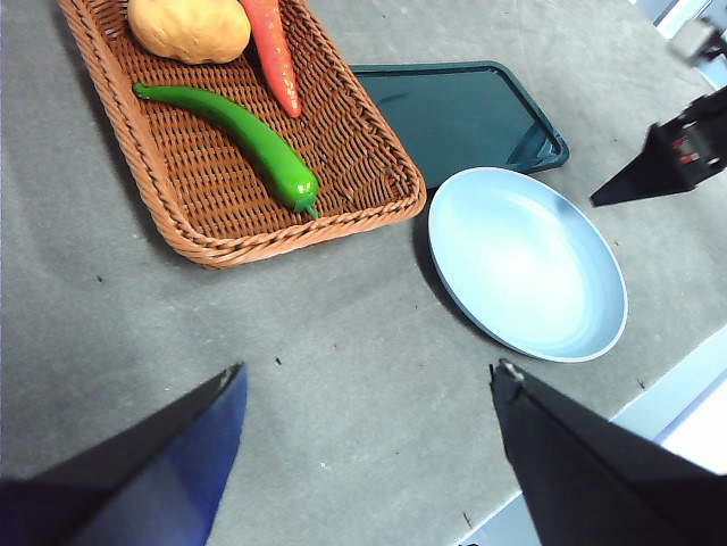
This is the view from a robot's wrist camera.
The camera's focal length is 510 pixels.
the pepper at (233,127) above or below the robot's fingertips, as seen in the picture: above
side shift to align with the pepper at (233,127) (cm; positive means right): -10.4
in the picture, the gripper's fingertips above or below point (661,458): above
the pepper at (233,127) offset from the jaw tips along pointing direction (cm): 28.5
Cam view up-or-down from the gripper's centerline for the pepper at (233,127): up
